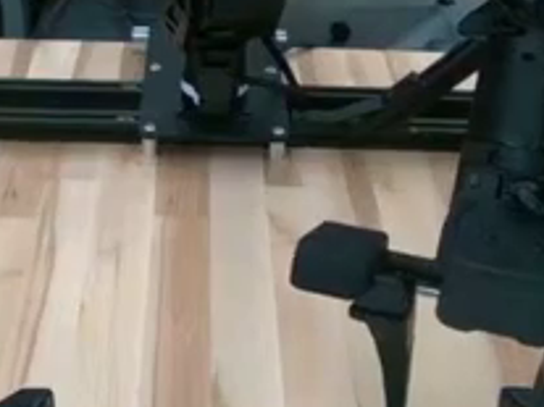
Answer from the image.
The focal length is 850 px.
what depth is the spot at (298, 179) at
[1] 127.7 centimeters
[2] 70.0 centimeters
[2]

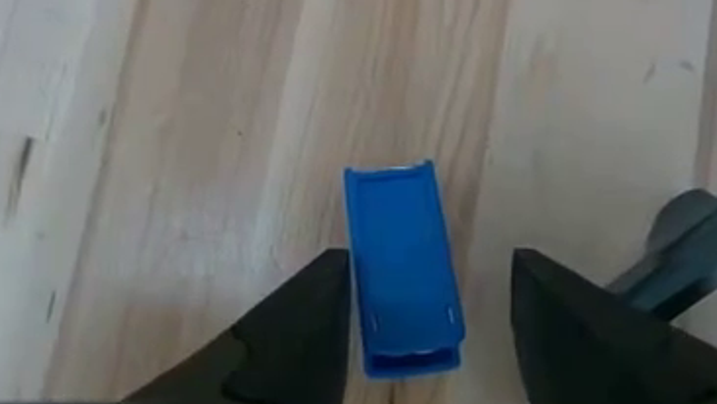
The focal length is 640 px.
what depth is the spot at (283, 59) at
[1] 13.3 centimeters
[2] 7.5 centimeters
[1]

